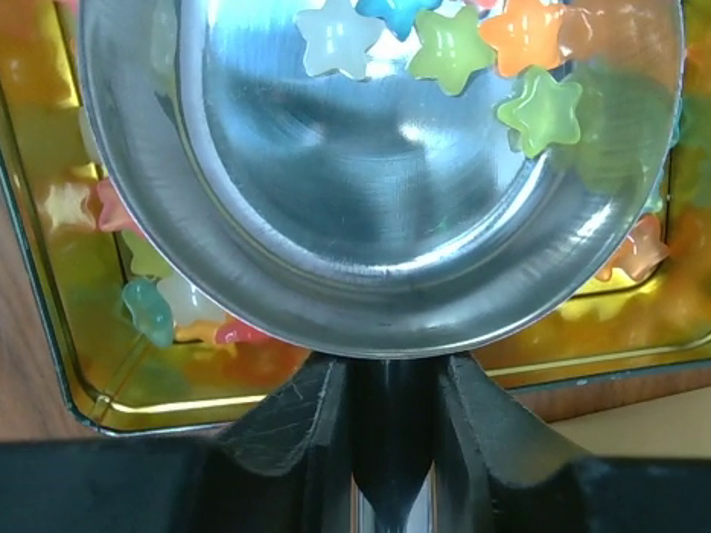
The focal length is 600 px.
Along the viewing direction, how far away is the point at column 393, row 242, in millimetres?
roughly 134 mm

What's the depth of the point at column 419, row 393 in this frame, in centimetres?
roughly 11.7 cm

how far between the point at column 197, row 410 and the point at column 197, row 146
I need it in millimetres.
roughly 72 mm

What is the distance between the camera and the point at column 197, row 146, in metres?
roughly 0.131 m

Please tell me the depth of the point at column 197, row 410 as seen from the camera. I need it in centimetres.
roughly 16.2 cm

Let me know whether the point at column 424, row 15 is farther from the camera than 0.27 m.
no

